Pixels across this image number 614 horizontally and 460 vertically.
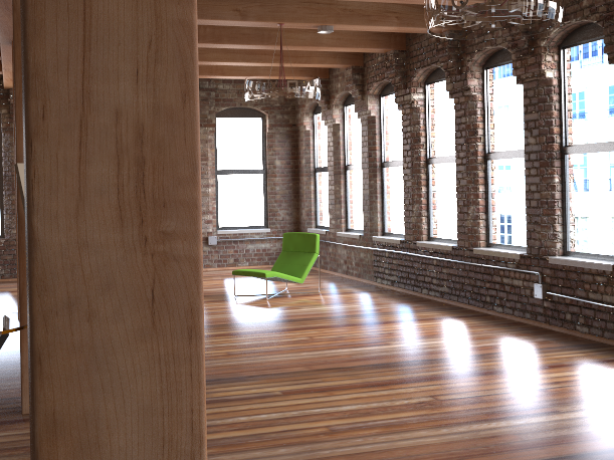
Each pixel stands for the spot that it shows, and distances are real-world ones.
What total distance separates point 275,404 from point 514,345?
8.99ft

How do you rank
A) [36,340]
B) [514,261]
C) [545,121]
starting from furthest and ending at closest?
[514,261] > [545,121] > [36,340]

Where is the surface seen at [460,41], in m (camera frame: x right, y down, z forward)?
(1.72, -2.11, 9.84)

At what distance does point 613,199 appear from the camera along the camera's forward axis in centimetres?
777

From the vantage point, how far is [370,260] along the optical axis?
12788 millimetres

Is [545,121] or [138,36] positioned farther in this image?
[545,121]

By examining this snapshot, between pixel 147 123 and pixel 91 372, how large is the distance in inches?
17.0

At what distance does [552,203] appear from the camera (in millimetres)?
8475

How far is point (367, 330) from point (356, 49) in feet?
13.4

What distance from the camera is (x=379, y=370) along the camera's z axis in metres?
6.81

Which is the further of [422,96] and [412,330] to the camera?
[422,96]

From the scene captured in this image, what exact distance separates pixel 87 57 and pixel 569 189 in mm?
7454

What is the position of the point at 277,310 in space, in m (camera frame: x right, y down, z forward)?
(-0.33, 0.92, 10.22)

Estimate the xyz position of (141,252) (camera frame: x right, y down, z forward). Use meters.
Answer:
(-0.28, 0.04, 1.54)

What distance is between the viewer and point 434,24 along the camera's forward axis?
5050mm

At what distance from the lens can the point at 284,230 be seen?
15.9 meters

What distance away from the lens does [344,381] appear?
646 centimetres

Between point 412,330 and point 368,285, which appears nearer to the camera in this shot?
point 412,330

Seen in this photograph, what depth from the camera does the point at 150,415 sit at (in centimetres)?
155

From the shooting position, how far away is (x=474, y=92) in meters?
9.79

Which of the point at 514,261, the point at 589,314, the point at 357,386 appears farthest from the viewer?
the point at 514,261

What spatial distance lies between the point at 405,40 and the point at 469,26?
587cm

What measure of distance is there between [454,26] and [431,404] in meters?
2.40
